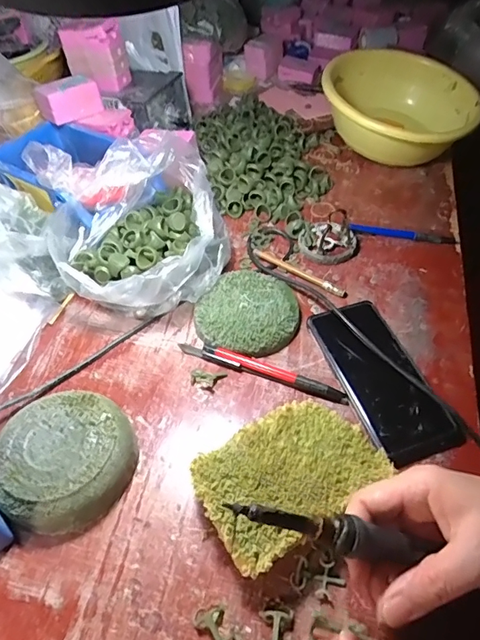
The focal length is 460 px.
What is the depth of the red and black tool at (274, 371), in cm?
43.5
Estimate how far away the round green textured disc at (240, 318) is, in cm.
46.7
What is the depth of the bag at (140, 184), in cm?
49.3
